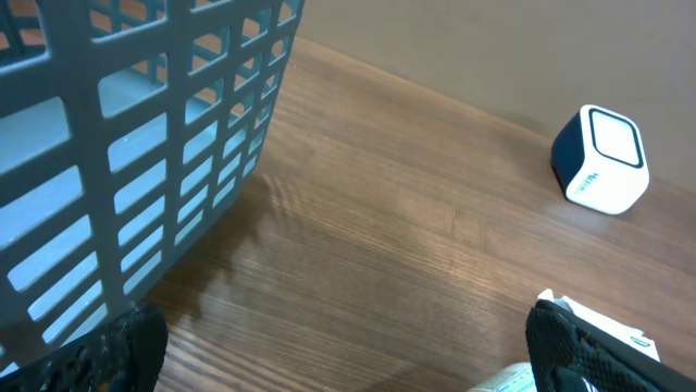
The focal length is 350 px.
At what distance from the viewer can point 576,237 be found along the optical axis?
1.328ft

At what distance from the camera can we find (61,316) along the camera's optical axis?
0.455 feet

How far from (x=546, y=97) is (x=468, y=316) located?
1.401ft

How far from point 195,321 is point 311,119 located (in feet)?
0.87

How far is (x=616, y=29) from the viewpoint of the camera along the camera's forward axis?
1.564 ft

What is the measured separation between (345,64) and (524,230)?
1.167 feet

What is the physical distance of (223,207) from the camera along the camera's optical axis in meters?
0.27

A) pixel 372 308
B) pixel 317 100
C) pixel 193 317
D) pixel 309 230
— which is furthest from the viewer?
pixel 317 100

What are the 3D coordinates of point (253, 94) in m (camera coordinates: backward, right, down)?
(-0.203, -0.055, -0.059)

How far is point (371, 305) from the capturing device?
0.871 feet

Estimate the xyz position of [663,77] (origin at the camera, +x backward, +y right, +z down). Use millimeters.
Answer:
(-498, 447, -169)

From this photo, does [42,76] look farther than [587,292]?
No

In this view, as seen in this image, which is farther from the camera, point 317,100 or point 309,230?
point 317,100

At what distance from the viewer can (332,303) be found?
25.7 cm

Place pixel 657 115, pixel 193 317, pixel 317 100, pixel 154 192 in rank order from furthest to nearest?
pixel 657 115
pixel 317 100
pixel 193 317
pixel 154 192

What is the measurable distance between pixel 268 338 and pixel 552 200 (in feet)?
1.28

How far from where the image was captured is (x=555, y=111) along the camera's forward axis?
563mm

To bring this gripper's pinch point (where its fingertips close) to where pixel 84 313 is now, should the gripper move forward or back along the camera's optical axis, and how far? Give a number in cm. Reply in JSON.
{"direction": "forward", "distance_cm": 5.1}

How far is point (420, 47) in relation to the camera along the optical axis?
553 mm

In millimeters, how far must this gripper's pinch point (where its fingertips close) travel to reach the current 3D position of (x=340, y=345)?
156

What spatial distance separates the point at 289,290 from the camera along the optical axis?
255 mm

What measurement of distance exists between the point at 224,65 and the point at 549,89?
54.9 centimetres

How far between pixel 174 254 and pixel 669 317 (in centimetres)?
46.0

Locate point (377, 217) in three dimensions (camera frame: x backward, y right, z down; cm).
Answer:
(-33.4, 2.6, 1.9)

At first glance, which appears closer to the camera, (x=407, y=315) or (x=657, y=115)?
(x=407, y=315)

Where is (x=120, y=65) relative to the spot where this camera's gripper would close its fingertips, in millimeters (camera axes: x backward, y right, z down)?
(-1, -62, -70)

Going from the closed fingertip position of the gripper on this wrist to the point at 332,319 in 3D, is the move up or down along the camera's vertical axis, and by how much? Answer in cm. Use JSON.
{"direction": "down", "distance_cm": 5.3}
